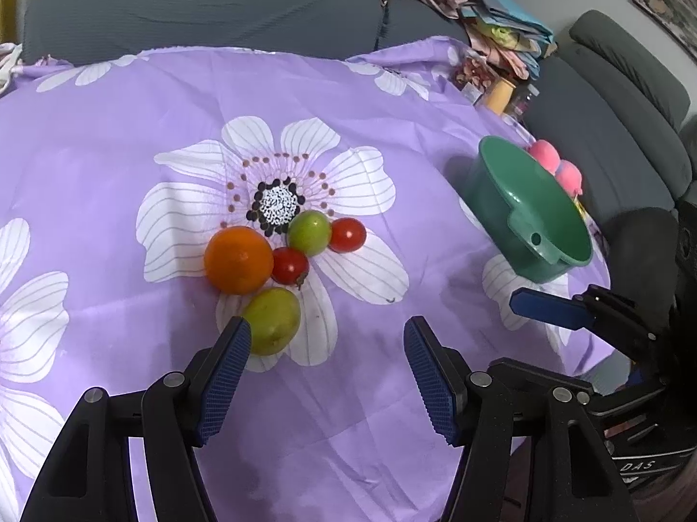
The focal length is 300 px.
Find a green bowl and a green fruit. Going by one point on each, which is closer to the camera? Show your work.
Green bowl: at (534, 242), depth ~ 23.3 cm
Green fruit: at (271, 314), depth ~ 16.6 cm
Compare the depths: 16.6 < 23.3
Closer to the camera: green fruit
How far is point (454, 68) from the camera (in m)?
0.610
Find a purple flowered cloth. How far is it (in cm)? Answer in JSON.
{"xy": [94, 186], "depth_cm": 19.4}
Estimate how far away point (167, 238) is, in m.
0.171
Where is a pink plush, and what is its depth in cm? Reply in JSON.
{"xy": [542, 151], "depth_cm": 55.2}
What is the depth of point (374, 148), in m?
0.296
